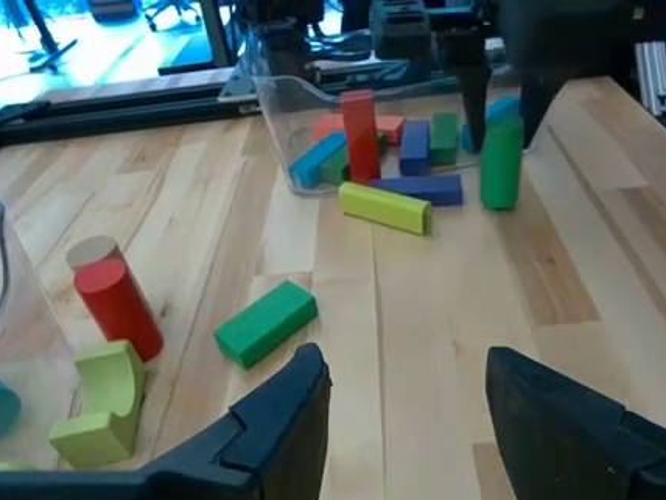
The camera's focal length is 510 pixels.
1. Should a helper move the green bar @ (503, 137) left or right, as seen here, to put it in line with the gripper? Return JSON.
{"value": "left"}
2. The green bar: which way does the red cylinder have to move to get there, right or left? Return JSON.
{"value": "right"}
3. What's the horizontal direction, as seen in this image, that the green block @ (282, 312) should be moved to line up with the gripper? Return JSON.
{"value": "right"}
